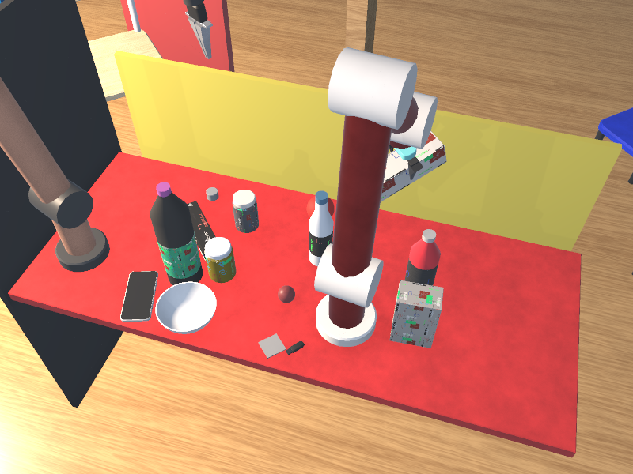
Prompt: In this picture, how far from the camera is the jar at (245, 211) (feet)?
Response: 5.2 feet

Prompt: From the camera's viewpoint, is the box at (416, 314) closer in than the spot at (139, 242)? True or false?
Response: true

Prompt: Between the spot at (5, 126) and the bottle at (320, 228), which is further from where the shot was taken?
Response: the bottle at (320, 228)

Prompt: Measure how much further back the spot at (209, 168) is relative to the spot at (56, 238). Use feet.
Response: 1.2 feet

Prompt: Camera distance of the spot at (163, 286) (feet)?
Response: 5.0 feet

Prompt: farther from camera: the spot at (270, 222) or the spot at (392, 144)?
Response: the spot at (270, 222)

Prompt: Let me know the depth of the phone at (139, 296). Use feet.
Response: 4.9 feet

